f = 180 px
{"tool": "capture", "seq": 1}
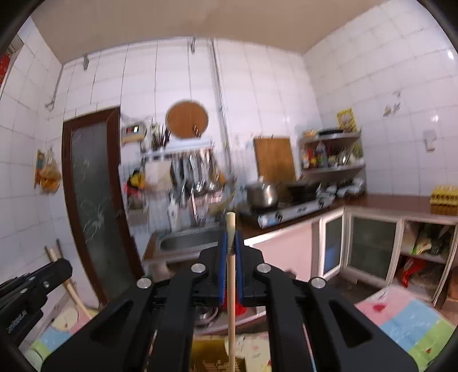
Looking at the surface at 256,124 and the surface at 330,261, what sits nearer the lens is the surface at 330,261.
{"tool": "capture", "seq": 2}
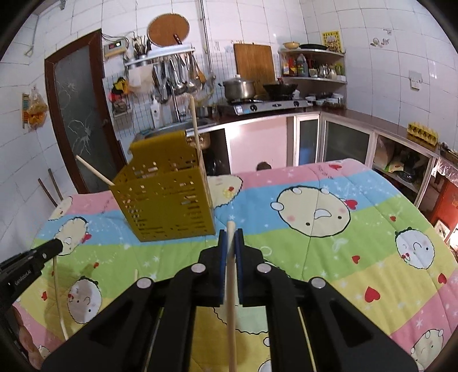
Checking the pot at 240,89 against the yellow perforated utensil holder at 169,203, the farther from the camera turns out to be the pot.
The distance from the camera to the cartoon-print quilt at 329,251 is 0.22 m.
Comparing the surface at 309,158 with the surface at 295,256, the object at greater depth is the surface at 309,158.
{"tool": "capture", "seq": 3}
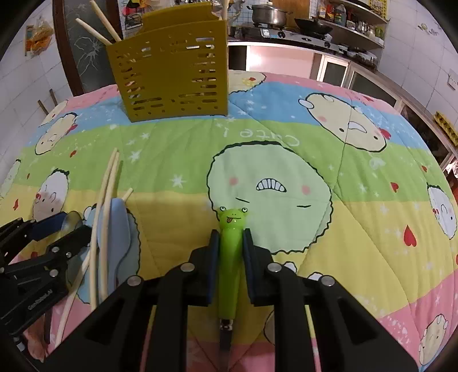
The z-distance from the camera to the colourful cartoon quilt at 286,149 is 0.18 m.
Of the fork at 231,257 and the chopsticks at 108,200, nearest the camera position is the fork.
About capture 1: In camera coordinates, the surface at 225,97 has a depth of 1.53 m.
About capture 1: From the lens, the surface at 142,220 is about 1.32 m away.
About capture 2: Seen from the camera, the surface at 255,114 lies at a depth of 1.17 m.
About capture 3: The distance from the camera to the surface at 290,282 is 0.07 m.
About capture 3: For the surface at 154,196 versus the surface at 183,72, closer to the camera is the surface at 154,196.
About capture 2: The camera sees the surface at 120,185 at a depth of 0.23 m.
